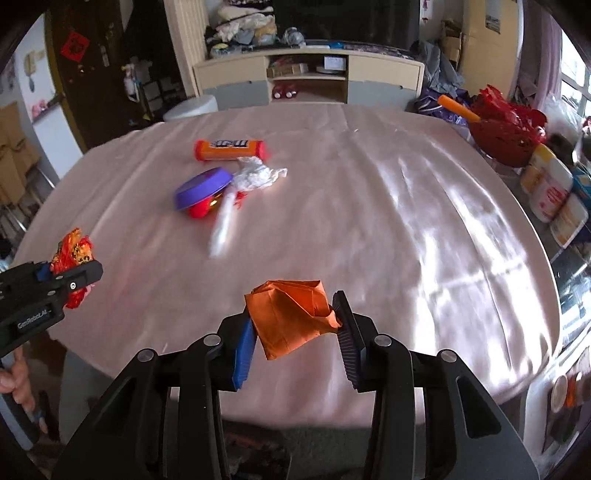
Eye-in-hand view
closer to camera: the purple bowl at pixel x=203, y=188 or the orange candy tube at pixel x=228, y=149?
The purple bowl.
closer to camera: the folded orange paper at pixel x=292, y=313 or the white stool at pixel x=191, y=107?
The folded orange paper.
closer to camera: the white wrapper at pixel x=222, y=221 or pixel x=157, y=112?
The white wrapper at pixel x=222, y=221.
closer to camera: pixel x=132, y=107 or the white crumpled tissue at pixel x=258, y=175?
The white crumpled tissue at pixel x=258, y=175.
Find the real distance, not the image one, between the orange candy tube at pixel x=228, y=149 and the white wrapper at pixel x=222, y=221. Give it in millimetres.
120 millimetres.
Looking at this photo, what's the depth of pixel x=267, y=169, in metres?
0.239 metres.
